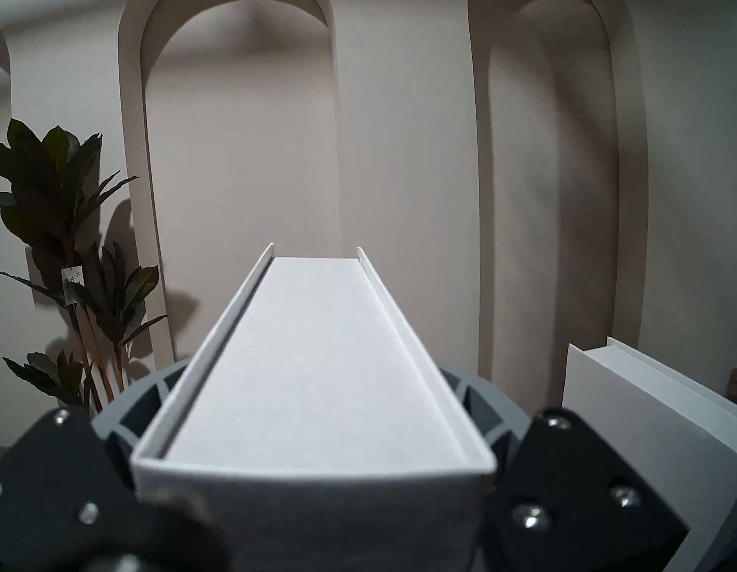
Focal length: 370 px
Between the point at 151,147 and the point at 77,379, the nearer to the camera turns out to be the point at 77,379.
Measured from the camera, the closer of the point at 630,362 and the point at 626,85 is the point at 630,362.
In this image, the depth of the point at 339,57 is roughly 1.18 m.
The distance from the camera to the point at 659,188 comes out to 1.48 m.
